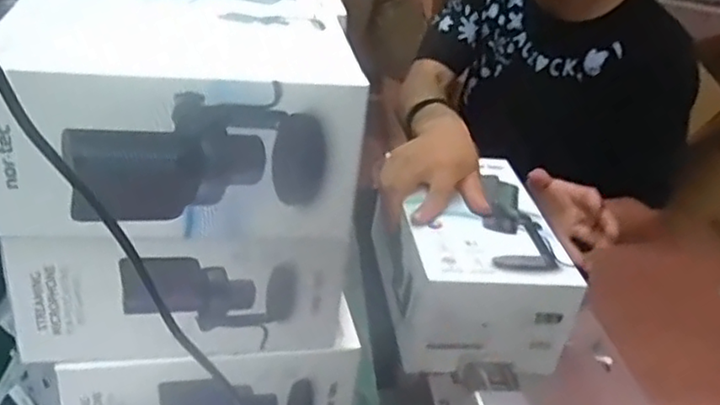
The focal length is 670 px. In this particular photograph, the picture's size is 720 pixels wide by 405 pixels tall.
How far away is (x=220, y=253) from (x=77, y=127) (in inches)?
5.08

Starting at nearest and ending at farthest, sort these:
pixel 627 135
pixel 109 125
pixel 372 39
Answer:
1. pixel 109 125
2. pixel 627 135
3. pixel 372 39

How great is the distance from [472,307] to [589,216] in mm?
220

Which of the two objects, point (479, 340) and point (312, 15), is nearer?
point (312, 15)

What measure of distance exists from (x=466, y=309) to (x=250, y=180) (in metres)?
0.272

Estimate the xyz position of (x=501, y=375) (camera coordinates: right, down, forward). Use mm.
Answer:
(134, 163, 646)

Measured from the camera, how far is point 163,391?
1.691ft

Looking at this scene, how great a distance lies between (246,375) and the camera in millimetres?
529

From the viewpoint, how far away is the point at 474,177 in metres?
0.713

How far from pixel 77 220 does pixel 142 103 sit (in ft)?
0.302

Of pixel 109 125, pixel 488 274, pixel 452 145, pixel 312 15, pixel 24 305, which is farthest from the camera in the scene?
pixel 452 145

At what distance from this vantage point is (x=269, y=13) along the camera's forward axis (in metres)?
0.498

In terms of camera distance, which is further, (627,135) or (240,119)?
(627,135)

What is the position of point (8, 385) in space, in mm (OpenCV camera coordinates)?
(-310, 161, 586)

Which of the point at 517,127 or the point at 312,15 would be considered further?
the point at 517,127

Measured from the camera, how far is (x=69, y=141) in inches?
15.38

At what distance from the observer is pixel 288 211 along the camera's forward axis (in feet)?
1.449

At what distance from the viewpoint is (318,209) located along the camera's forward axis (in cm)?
44.4

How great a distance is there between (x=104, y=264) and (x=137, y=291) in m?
0.032

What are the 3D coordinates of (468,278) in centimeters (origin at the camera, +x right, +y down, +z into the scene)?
(9.4, 6.5, 58.6)

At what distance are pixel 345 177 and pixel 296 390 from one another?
0.686 ft

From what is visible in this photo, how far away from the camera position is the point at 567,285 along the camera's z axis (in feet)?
1.975

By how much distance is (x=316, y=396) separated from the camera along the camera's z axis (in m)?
0.559
